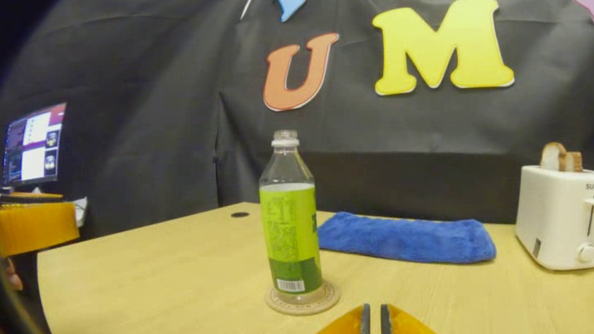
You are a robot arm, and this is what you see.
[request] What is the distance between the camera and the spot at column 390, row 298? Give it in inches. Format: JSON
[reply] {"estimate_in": 9.9}
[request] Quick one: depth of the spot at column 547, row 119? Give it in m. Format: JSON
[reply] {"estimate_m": 0.356}
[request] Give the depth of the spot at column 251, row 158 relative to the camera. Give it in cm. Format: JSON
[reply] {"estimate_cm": 98.9}
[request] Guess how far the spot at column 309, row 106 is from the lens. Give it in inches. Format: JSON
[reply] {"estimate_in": 32.1}
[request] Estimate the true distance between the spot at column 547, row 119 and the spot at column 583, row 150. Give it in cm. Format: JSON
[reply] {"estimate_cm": 11.6}
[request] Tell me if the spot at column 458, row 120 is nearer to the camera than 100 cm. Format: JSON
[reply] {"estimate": true}
